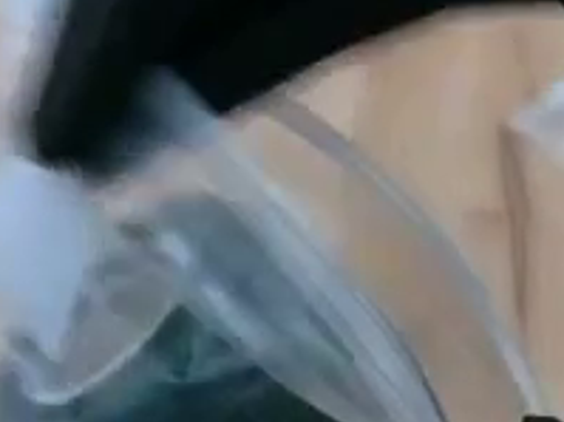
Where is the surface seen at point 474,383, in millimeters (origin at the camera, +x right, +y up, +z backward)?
(64, -57, -297)

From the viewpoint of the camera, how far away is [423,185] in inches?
13.78

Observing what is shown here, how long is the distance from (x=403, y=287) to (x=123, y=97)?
21.2cm

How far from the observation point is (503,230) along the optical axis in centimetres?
33.5

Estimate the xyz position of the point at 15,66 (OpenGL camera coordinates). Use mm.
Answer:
(-106, 57, -397)

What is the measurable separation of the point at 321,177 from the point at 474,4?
0.233m

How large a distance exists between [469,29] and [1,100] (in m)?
0.195

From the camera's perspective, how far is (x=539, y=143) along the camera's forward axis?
1.185 feet

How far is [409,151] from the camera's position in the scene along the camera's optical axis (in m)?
0.361

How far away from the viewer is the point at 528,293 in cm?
31.7

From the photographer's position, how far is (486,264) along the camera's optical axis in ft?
1.070

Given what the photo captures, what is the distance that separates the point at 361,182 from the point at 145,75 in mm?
235

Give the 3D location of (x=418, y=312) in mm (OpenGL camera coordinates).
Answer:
(48, -35, -315)

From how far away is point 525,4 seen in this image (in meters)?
0.121

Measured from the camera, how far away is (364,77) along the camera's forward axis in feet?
1.272

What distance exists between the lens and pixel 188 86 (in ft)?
0.414
